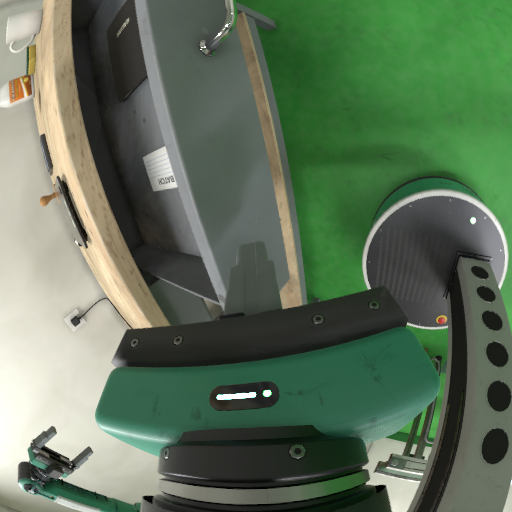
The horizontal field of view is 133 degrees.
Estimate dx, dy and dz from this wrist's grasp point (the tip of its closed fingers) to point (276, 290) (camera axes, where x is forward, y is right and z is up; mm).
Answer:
(-58, 12, -18)

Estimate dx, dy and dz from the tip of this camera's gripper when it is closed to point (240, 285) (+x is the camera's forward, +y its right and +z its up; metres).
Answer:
(-0.048, -0.006, -0.017)

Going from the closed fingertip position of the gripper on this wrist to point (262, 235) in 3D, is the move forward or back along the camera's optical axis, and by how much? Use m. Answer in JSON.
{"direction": "forward", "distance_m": 0.086}

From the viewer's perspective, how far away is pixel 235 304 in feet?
0.34

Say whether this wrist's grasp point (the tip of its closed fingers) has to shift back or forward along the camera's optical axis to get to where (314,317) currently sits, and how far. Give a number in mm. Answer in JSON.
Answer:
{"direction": "back", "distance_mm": 95}

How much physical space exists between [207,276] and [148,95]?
1.102 ft

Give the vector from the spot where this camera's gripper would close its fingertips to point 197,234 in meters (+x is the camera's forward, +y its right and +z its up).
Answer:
(0.024, -0.049, 0.018)

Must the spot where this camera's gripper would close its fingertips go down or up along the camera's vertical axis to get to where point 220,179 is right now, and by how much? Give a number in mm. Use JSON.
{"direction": "up", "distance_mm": 67}

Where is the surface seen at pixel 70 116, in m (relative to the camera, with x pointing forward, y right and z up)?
(0.199, -0.279, 0.210)

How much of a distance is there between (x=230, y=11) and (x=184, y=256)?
1.391 ft

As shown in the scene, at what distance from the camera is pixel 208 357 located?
0.213ft

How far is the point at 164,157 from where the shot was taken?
33.1 cm

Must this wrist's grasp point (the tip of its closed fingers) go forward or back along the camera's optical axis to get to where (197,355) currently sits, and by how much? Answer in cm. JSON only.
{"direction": "back", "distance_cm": 9.9}

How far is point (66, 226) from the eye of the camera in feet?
2.21

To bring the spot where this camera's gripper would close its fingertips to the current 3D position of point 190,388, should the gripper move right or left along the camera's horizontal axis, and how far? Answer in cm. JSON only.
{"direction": "left", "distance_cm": 1.7}

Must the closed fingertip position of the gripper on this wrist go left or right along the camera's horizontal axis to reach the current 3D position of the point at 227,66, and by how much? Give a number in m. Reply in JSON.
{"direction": "left", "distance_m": 0.026}

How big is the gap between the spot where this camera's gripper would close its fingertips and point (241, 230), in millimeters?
62

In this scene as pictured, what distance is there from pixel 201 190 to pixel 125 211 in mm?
474

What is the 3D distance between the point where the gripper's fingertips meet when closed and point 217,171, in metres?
0.08

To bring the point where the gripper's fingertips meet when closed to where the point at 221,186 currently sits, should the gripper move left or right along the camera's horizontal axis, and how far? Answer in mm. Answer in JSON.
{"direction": "left", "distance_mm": 29}
